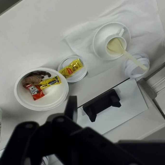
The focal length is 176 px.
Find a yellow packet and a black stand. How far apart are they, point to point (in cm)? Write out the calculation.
Yellow packet: at (50, 82), depth ≈ 53.8 cm
Black stand: at (101, 104), depth ≈ 63.6 cm
Offset in the image plane ≈ 17.8 cm
Depth offset = 63.6 - 53.8 = 9.8 cm
Straight-line distance = sqrt(offset in the image plane^2 + depth offset^2) = sqrt(17.8^2 + 9.8^2) = 20.3 cm
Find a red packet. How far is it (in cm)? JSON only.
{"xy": [34, 90], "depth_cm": 53.0}
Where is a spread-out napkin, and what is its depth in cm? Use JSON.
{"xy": [138, 18], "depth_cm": 51.9}
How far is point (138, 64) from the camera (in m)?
0.518
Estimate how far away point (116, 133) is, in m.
0.784
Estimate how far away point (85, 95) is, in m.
0.630
